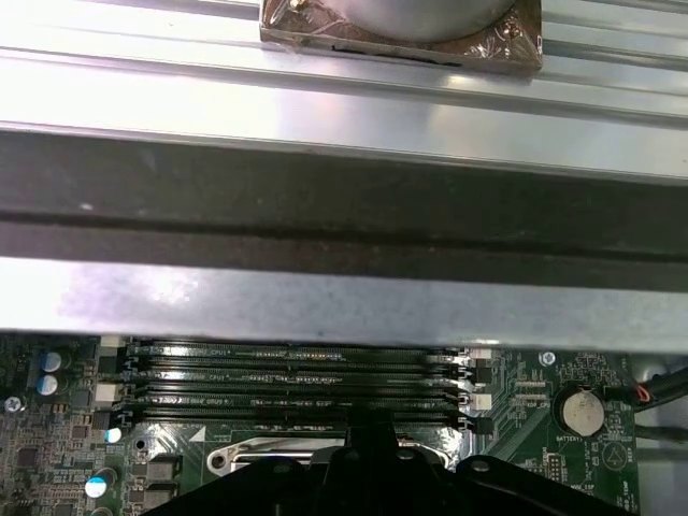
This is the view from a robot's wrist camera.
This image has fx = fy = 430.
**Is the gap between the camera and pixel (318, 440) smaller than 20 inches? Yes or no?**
Yes.

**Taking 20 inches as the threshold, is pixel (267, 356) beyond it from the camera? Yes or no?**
No.

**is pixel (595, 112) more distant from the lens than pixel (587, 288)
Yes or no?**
Yes.

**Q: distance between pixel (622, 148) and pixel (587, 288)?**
10.0 inches.

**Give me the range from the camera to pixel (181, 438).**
6.9 inches.

